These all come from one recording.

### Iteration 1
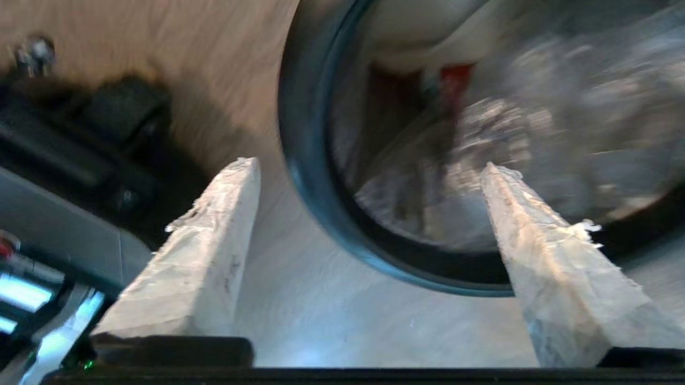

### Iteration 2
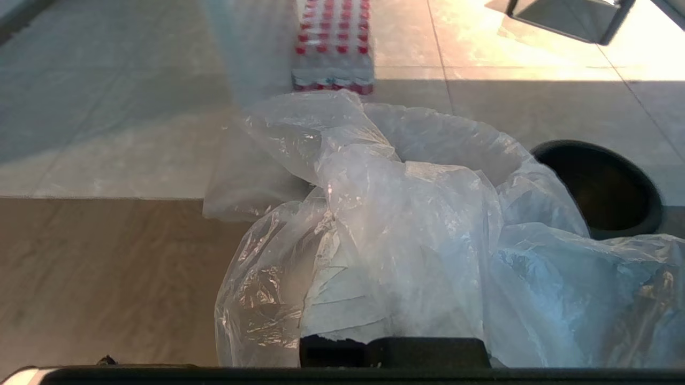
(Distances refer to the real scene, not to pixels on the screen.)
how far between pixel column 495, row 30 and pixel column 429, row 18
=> distance from pixel column 495, row 30 to pixel column 429, row 18 is roughly 276 mm
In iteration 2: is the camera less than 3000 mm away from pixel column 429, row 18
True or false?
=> True.
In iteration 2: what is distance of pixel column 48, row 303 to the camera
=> Seen from the camera, pixel column 48, row 303 lies at a depth of 756 mm.
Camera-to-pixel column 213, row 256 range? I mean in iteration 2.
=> The photo places pixel column 213, row 256 at a depth of 819 mm.
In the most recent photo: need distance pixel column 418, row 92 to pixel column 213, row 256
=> The distance from pixel column 418, row 92 to pixel column 213, row 256 is 837 mm.
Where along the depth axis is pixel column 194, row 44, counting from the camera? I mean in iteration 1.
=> The estimated depth of pixel column 194, row 44 from the camera is 436 mm.
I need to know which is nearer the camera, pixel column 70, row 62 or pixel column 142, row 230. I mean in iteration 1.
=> Pixel column 70, row 62 and pixel column 142, row 230 differ in depth, and the closer of them is pixel column 142, row 230.
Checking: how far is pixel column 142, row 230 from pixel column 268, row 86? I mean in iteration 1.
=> The distance separating pixel column 142, row 230 and pixel column 268, row 86 is roughly 240 mm.
